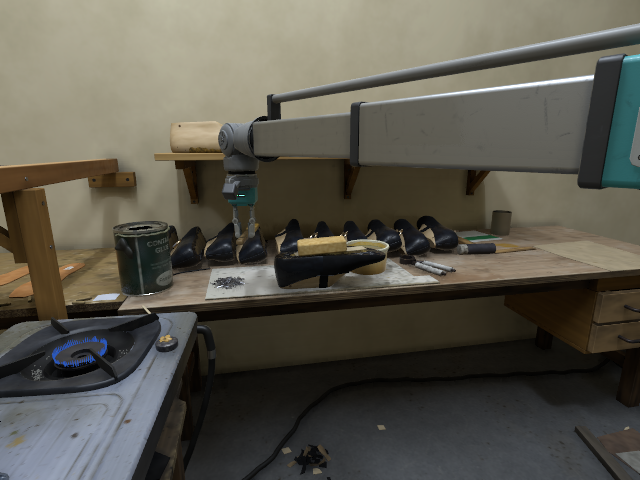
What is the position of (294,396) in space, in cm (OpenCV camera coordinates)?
(-8.9, 54.5, 129.3)

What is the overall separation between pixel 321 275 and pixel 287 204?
21.13 inches

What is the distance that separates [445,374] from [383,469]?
0.528 metres

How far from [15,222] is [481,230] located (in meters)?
1.436

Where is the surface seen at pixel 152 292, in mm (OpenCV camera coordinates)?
(-375, 118, 832)

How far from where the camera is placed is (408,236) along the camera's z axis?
1138 mm

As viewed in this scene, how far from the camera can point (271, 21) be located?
1.174 metres

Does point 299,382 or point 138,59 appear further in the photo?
point 299,382

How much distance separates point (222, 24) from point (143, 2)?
0.228m

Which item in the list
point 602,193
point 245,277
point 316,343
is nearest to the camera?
point 245,277

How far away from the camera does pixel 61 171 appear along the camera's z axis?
0.818m

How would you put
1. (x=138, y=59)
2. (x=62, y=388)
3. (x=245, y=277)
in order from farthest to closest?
(x=138, y=59) > (x=245, y=277) > (x=62, y=388)

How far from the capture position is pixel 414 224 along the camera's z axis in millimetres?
1435

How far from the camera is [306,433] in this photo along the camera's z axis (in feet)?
3.690

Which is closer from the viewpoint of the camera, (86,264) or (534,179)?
(86,264)

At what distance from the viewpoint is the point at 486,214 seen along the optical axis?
1486mm

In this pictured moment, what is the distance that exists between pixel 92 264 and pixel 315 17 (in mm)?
1019

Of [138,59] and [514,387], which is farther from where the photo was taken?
[514,387]

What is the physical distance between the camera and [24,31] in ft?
3.473

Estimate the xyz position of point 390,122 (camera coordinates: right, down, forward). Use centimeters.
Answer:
(8.1, -13.6, 42.9)

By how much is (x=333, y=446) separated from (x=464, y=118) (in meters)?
1.016

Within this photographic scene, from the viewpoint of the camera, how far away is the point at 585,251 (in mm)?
1164

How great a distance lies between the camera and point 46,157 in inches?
44.99
